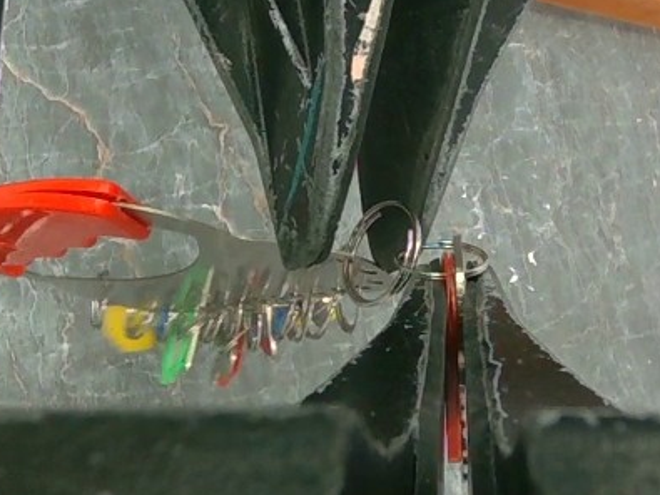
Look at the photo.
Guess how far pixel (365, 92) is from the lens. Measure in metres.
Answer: 0.133 m
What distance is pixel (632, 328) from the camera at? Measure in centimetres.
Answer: 57.5 cm
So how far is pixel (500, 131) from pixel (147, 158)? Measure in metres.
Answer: 0.259 m
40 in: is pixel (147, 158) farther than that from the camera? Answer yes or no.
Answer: No
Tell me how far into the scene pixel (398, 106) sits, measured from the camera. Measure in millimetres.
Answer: 156 mm
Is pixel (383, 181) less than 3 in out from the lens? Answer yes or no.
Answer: No
